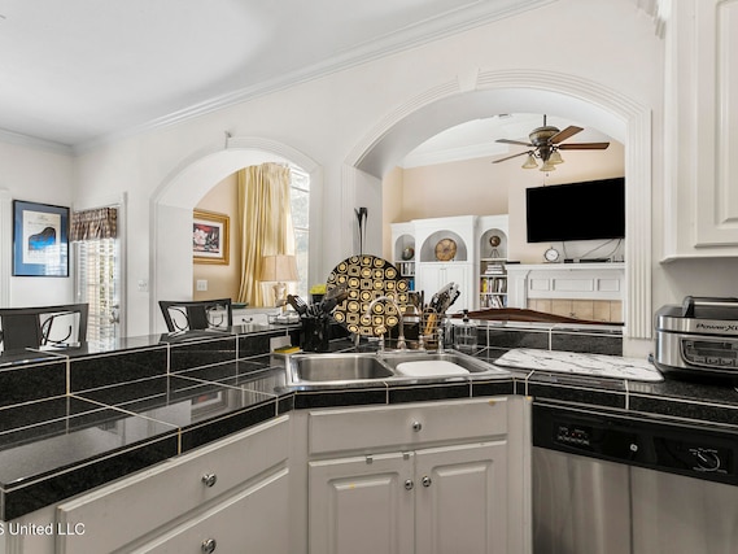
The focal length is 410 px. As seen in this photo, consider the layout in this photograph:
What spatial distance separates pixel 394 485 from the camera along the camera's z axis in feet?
4.65

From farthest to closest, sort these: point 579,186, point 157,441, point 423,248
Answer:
point 423,248
point 579,186
point 157,441

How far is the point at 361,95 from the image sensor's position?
8.46 feet

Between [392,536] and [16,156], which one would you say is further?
[16,156]

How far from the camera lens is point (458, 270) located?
6.03 meters

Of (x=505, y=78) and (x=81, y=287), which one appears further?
(x=81, y=287)

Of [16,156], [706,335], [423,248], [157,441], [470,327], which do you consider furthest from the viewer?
[423,248]

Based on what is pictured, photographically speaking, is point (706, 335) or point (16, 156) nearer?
point (706, 335)

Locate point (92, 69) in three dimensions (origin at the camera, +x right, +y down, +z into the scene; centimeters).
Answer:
(-188, -142, 291)

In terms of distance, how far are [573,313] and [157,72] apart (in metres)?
4.96

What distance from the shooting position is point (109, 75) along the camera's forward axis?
3.00m

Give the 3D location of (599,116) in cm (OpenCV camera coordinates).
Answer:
(113, -79, 198)

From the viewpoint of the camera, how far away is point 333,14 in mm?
2220

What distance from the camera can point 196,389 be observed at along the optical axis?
141 centimetres

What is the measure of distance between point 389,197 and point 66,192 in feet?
13.6

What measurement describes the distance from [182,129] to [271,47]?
1.45 m

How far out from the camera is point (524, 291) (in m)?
5.37

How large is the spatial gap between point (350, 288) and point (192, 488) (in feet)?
4.54

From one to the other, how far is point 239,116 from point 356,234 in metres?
1.40

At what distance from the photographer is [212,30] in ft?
7.86

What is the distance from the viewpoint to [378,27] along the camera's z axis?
2331mm

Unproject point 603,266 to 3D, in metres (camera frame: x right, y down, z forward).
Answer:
(2.78, -0.12, 4.79)

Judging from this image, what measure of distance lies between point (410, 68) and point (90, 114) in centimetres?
300
